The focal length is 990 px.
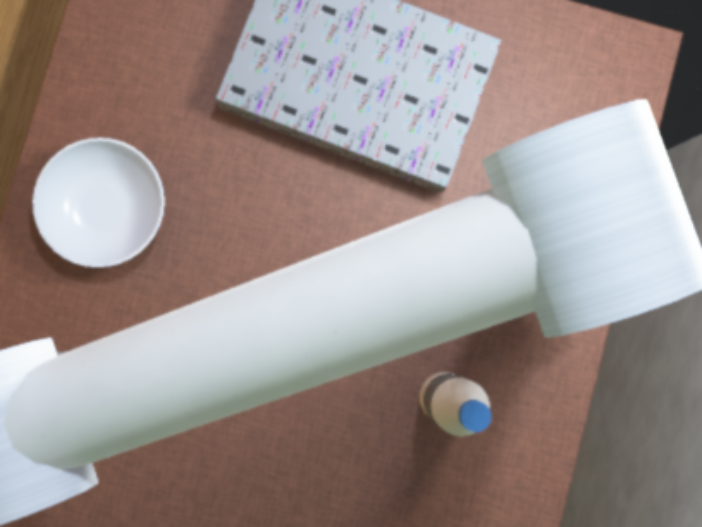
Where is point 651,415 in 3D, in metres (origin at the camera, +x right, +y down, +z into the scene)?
(0.474, 0.240, 1.558)

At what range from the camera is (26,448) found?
59.1 cm

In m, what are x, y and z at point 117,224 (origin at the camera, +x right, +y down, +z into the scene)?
(-0.278, -0.046, 1.181)

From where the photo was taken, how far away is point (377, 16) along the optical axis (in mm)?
1157

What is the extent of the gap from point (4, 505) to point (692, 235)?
0.417m

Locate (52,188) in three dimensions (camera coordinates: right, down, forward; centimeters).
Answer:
(-35.0, -8.8, 116.1)

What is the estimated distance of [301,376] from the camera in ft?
1.785

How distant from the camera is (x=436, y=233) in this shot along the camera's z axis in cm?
51.1

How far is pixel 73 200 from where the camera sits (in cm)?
118.0

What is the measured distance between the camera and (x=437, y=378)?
1136 mm

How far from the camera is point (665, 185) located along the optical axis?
0.479 meters

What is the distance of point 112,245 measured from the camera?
3.852 ft

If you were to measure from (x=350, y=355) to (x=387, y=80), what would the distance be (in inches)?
26.64

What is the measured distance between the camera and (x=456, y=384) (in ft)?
3.415

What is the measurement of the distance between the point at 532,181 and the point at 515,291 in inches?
2.28
